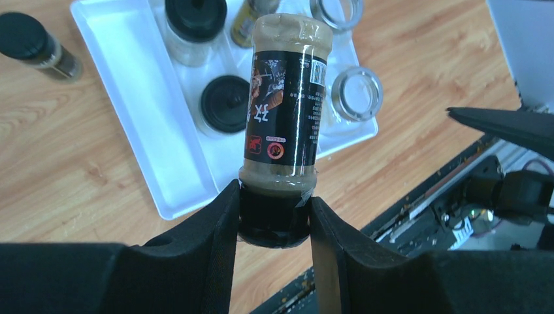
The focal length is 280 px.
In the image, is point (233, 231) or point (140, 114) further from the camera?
point (140, 114)

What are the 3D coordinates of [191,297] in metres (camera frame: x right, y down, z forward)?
(-0.021, 0.031, 0.064)

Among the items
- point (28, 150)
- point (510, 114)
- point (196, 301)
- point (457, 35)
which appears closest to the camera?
point (196, 301)

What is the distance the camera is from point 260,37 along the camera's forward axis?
125 millimetres

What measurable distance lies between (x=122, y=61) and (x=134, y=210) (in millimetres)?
194

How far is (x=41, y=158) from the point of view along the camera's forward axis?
1.099 ft

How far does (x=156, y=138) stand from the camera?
0.377m

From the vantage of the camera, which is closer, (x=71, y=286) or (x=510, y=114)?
(x=71, y=286)

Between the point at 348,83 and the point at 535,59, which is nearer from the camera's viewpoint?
the point at 348,83

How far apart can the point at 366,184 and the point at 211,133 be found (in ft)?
0.906

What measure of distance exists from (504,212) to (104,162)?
616 mm

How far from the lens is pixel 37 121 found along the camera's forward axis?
0.333 meters

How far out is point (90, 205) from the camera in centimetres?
35.3

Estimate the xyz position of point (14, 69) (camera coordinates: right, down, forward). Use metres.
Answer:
(-0.311, -0.105, 0.324)

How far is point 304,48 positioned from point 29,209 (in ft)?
1.281

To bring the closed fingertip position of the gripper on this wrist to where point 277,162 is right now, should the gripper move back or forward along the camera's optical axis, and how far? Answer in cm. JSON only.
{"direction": "back", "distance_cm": 2.1}

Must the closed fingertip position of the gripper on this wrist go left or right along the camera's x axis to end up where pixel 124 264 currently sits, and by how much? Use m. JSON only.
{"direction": "left", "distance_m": 0.022}

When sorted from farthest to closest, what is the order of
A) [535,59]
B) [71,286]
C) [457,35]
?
[535,59] → [457,35] → [71,286]

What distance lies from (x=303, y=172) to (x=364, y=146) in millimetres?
382

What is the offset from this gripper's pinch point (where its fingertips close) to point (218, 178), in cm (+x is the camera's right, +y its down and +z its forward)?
(-9.0, 0.8, 25.4)

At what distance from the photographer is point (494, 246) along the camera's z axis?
60.1 cm

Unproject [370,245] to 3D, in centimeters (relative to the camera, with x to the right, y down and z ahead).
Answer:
(2.5, 2.4, 7.8)

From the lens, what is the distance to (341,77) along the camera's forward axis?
0.350m

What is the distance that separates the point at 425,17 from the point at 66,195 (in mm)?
649

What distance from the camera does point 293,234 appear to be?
0.439 feet

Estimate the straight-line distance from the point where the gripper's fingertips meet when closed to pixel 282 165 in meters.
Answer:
0.026

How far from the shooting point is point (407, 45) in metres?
0.515
